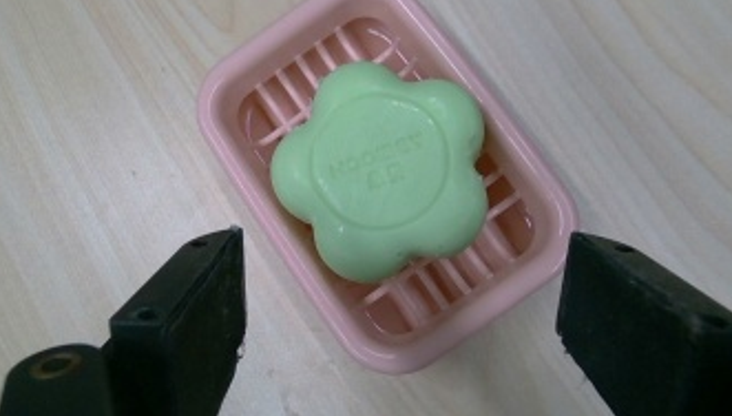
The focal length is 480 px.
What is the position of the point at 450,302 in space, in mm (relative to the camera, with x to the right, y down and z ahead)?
(29, 33, 166)

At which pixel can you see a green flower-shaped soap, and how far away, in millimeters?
[379,169], 135 millimeters

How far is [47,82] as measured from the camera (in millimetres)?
207

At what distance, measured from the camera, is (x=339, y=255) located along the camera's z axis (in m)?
0.137

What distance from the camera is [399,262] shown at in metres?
0.137

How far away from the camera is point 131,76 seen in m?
0.204

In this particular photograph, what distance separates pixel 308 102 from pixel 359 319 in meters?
0.081

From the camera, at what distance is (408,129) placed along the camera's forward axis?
0.445 feet

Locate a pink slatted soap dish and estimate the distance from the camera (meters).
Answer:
(534, 195), 0.155 meters

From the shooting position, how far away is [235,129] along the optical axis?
165mm

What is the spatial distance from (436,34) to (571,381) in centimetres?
13.0

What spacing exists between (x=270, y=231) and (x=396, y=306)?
1.94 inches

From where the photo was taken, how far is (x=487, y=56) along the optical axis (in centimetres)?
19.0

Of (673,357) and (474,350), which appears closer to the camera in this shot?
(673,357)

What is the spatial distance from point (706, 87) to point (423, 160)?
0.122 meters

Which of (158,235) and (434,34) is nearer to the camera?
(434,34)

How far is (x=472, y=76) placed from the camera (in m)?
0.156

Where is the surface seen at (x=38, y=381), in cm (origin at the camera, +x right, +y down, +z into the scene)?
(-4.1, 2.2, 5.9)

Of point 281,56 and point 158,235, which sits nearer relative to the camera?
point 281,56
